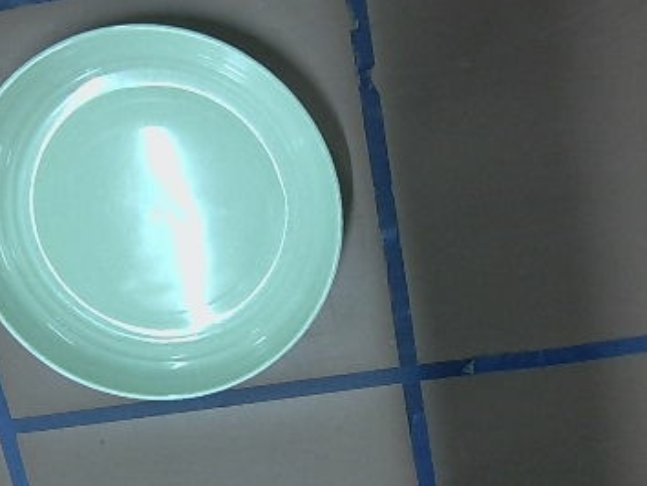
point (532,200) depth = 453 mm
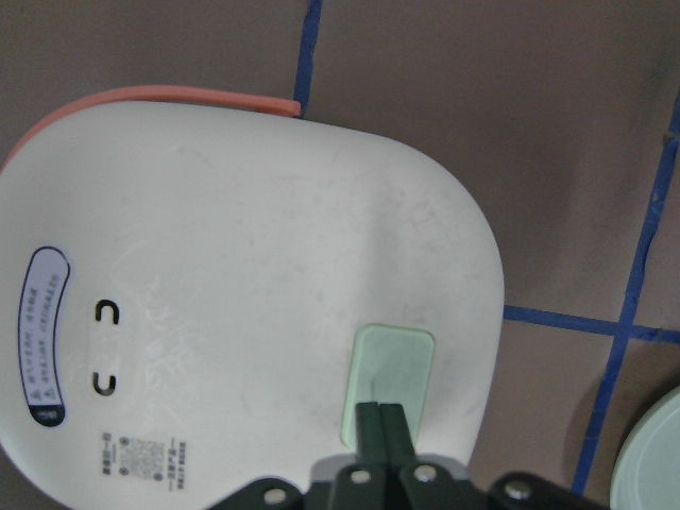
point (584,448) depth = 362 mm
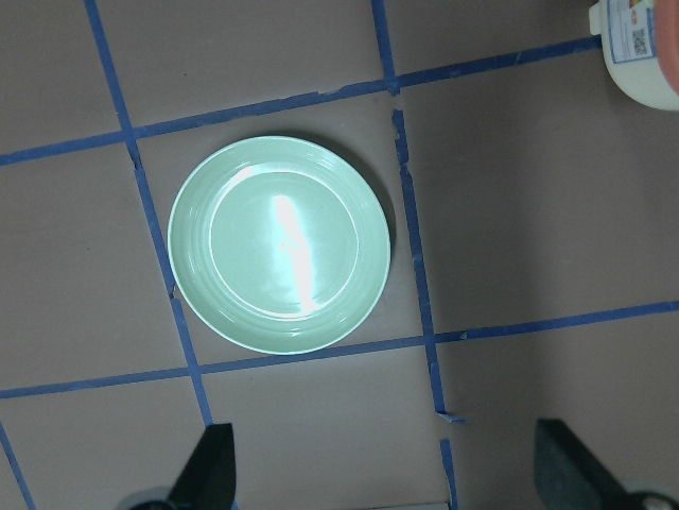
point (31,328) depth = 507 mm
